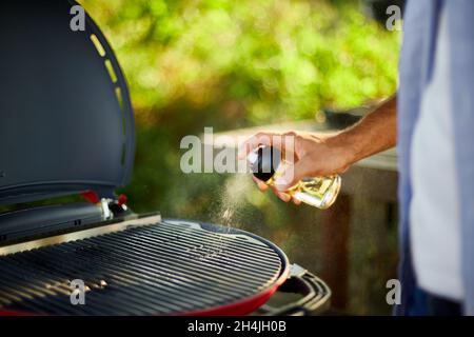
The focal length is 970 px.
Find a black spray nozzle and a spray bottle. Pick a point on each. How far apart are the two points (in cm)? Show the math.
Black spray nozzle: at (264, 162), depth ≈ 143.6 cm
Spray bottle: at (302, 187), depth ≈ 151.3 cm
Gap across the image ≈ 7.3 cm
Depth gap = 151.3 − 143.6 = 7.7 cm
Distance = √(gap across the image² + depth gap²) = √(7.3² + 7.7²) = 10.6 cm
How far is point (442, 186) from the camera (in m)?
1.213
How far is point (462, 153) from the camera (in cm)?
117.1
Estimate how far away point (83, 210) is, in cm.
162.8
